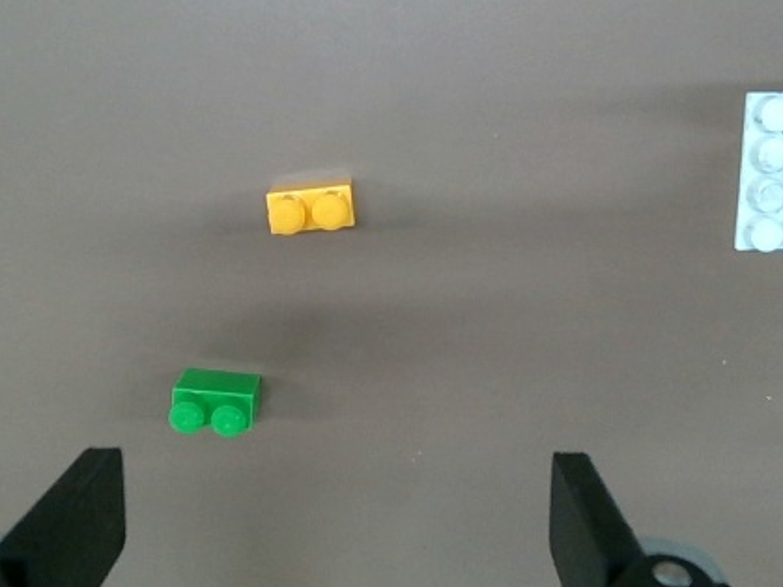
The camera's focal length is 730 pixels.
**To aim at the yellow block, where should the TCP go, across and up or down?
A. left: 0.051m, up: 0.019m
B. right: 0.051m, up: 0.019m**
A

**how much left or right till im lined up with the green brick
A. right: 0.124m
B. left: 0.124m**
B

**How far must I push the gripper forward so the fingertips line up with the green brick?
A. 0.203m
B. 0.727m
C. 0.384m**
C

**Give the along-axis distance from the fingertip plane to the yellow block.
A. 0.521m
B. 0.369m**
B

